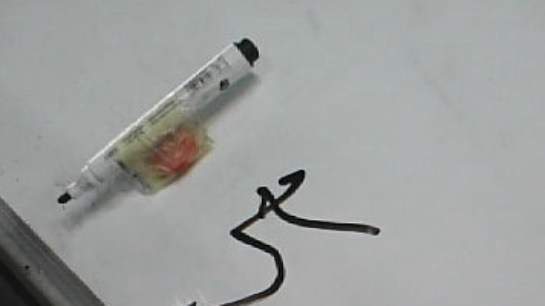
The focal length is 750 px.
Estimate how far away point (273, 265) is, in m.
0.35
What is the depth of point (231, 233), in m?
0.37
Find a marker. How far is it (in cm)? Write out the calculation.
Position in the image: (155, 150)
Edges: (147, 112), (191, 166)
Size in the image = √((191 − 147)² + (166 − 112)²) = 70 px
Real size ≈ 3.6 cm
Depth = focal length × real size / size in the image = 750 × 3.6 / 70 = 38.6 cm
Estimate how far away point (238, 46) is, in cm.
39.9
